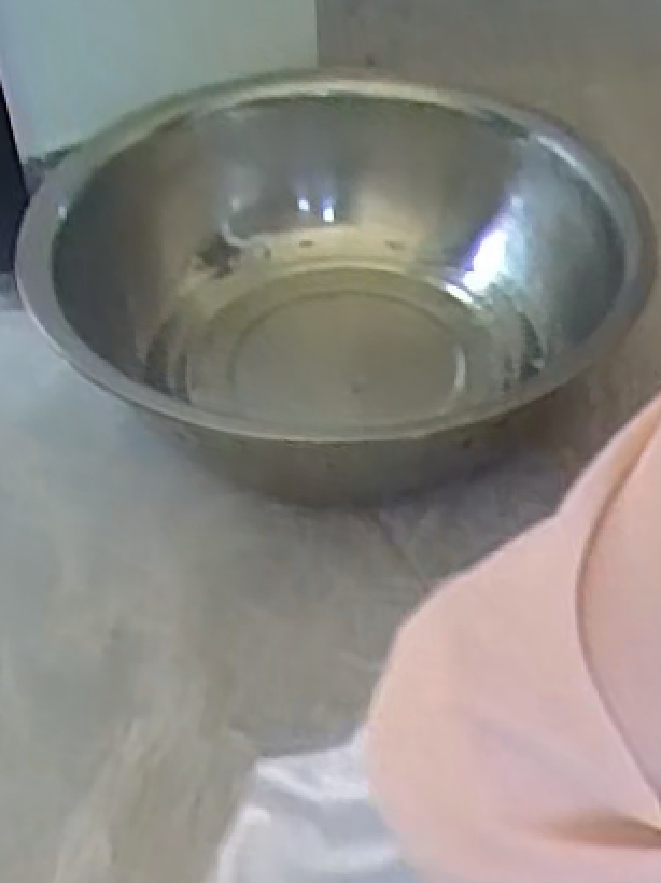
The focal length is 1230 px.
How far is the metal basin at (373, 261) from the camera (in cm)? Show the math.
Endpoints: (15, 277), (654, 277)
Actual span ≈ 41.7 cm
Apparent span = 654 − 15 = 639 px
Depth = focal length × actual span ÷ apparent span = 1230 × 41.7 ÷ 639 = 80.3 cm
